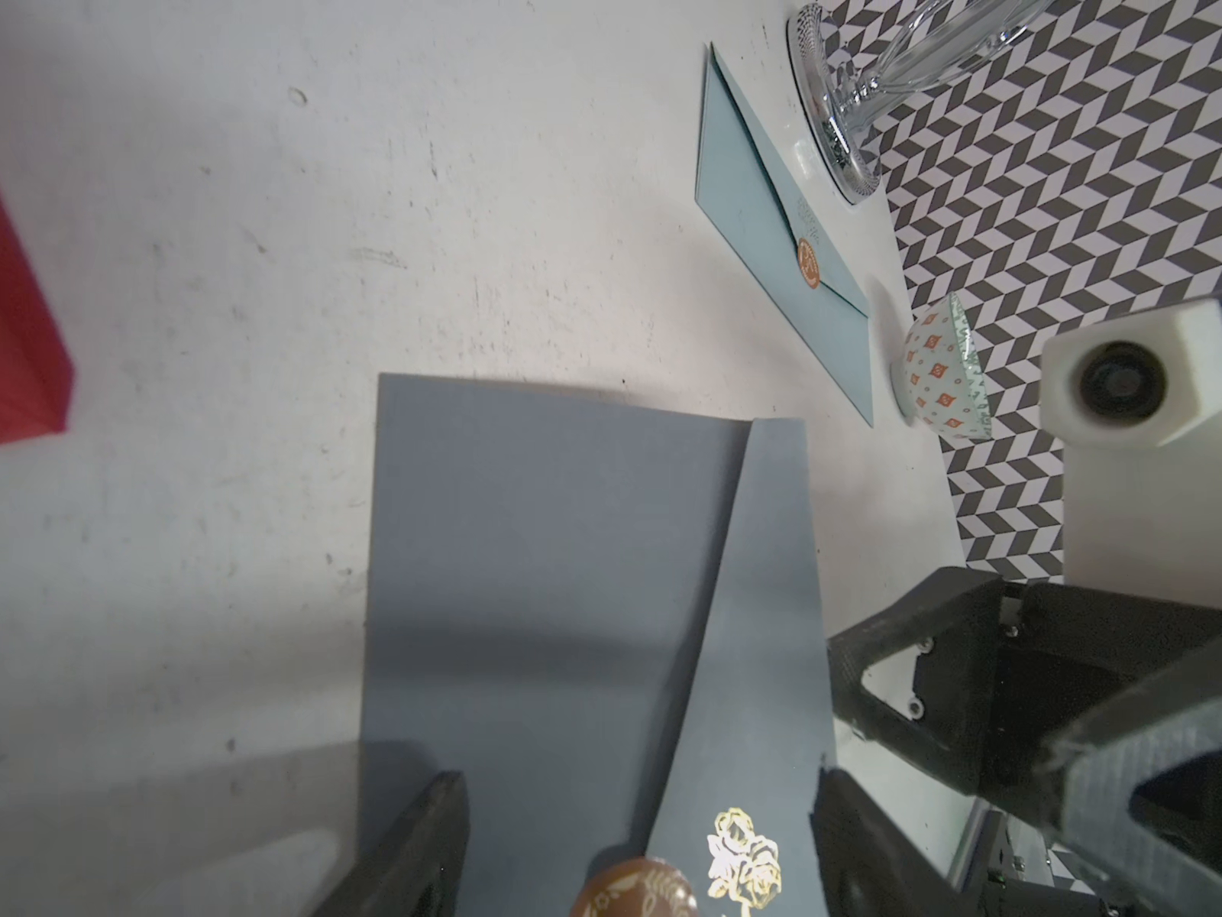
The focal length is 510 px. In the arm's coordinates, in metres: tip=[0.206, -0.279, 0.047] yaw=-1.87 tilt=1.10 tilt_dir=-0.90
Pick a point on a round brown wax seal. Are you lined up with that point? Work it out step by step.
Round brown wax seal: pixel (630, 891)
Going straight down, the gripper lands at: (528, 770)
Gap right in the picture: about 0.011 m
Gap up in the picture: about -0.020 m
Picture right, in the arm's axes = (cos(yaw), sin(yaw)) = (cos(-1.87), sin(-1.87)) = (-0.295, -0.956)
Picture up, in the arm's axes = (-sin(yaw), cos(yaw)) = (0.956, -0.295)
Move = gap right * picture right + gap up * picture up = 0.011 * (-0.295, -0.956) + (-0.020) * (0.956, -0.295) = (-0.022, -0.005) m
Goal = tip + move = (0.206, -0.279) + (-0.022, -0.005) = (0.184, -0.284) m
Distance to move = sqrt((-0.022)^2 + (-0.005)^2) = 0.023 m
Lined up (within 0.02 m)? 0.023 >= 0.02, so no
